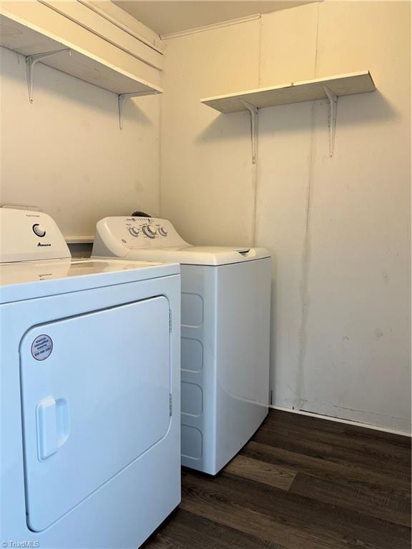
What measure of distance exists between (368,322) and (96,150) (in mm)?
1700

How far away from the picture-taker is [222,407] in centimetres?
177

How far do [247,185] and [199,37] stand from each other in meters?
0.95

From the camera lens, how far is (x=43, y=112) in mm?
1836

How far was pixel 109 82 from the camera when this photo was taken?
2.08 meters

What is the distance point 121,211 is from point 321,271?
3.88 ft

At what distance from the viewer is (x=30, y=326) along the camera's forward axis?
2.96 feet

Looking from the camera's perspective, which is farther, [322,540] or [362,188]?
[362,188]

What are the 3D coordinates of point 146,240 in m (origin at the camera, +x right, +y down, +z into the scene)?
(-0.31, -0.18, 2.11)

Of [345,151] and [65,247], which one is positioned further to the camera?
[345,151]

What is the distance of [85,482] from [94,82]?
72.2 inches

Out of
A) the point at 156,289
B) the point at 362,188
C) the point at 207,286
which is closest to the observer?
the point at 156,289

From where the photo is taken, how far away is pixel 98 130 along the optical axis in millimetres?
2156

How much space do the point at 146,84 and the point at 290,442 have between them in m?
1.96

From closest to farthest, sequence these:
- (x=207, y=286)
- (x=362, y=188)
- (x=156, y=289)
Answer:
1. (x=156, y=289)
2. (x=207, y=286)
3. (x=362, y=188)

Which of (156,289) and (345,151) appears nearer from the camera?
(156,289)

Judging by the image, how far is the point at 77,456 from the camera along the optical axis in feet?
3.44

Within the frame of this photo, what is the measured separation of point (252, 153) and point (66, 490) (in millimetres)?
1957

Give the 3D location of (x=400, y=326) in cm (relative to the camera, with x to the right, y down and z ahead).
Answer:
(100, 27, 209)

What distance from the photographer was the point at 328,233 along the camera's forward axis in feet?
7.29

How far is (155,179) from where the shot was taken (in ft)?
8.71

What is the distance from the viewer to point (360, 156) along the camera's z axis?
212 centimetres

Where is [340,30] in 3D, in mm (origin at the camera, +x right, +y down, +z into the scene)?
(691, -1253, 2096)
